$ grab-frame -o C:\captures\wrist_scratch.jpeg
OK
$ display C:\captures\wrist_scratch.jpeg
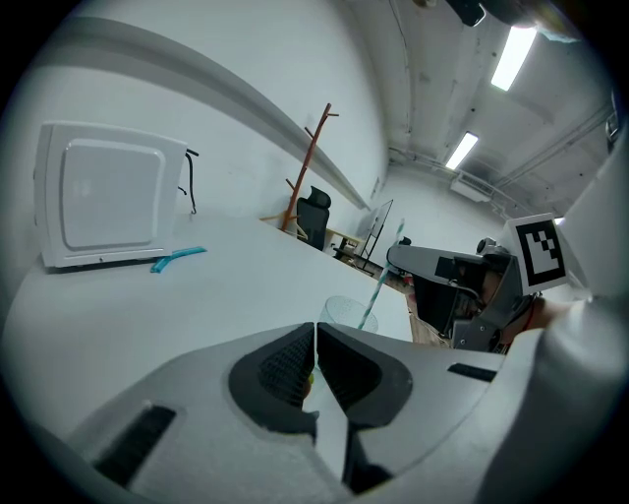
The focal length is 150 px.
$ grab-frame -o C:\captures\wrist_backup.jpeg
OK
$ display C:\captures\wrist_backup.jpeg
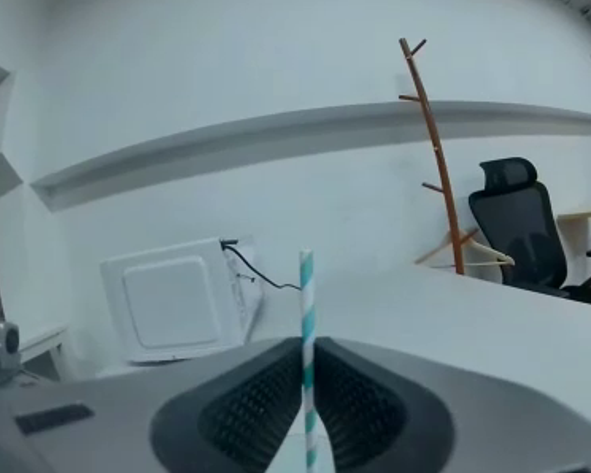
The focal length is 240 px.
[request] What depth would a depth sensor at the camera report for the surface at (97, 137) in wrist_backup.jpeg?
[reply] 0.87 meters
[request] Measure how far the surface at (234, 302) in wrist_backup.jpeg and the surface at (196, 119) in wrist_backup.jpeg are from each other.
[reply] 0.80 meters
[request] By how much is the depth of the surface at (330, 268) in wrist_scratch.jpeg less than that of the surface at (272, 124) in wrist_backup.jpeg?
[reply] 0.38 meters
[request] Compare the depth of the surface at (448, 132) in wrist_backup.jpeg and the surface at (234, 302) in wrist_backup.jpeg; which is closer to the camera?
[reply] The surface at (234, 302) in wrist_backup.jpeg
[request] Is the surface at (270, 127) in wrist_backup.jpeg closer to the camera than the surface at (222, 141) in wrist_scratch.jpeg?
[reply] No
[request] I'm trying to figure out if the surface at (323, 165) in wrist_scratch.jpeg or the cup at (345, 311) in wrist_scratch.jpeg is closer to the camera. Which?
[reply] The cup at (345, 311) in wrist_scratch.jpeg
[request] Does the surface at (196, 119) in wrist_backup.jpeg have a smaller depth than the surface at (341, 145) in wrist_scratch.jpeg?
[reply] Yes
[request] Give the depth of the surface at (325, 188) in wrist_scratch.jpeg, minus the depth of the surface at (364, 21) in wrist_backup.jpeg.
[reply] 0.91 meters
